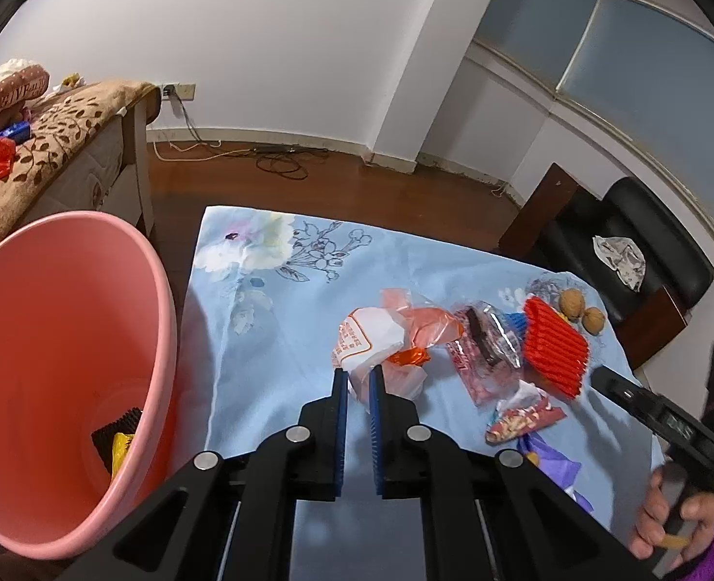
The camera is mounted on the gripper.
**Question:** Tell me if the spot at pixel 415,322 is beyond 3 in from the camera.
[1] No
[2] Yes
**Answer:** [2]

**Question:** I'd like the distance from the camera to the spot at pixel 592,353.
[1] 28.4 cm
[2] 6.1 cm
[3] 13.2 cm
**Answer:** [1]

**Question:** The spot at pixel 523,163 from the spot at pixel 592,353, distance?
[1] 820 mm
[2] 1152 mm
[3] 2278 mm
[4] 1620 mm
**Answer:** [3]

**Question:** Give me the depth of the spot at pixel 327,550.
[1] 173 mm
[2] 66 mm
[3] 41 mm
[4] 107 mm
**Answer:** [4]

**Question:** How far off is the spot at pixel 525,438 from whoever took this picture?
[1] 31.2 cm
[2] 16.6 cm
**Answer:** [2]

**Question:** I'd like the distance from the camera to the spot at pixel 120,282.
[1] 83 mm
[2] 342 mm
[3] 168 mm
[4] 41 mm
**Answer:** [3]

